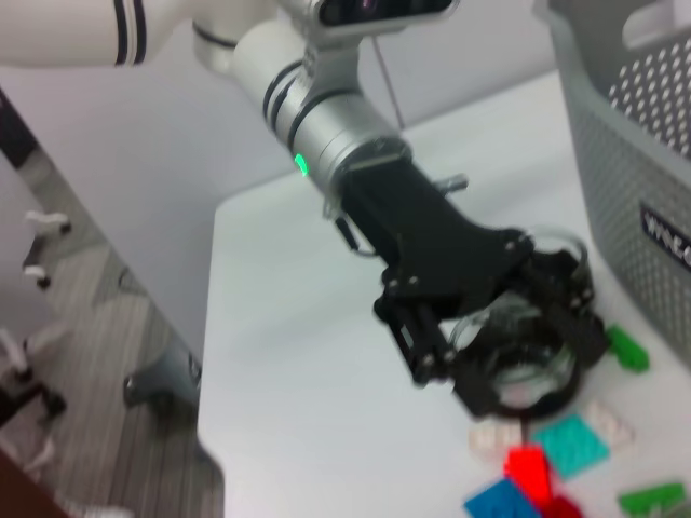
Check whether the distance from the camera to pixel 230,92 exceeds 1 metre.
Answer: No
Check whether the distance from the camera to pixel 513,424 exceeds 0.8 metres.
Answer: No
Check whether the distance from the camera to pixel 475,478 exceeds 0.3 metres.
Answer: Yes
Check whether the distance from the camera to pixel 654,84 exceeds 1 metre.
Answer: No
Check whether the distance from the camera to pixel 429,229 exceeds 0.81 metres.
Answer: No
